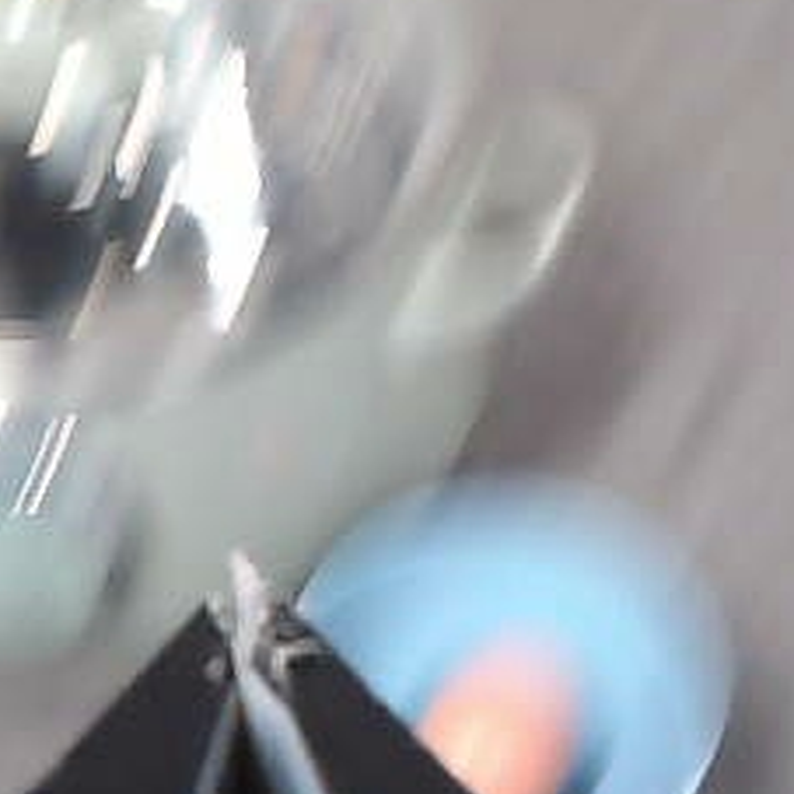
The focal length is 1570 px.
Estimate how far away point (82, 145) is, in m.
0.569
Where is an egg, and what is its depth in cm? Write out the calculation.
Position in the image: (512, 722)
Edge pixels: (458, 675), (565, 782)
Size in pixels = sqrt((565 - 458)^2 + (782 - 675)^2) = 151 px
True size: about 4.0 cm
Distance = focal length * true size / size in pixels = 1570 * 4.0 / 151 = 41.6 cm
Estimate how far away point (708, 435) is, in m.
0.547
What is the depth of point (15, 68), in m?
0.552
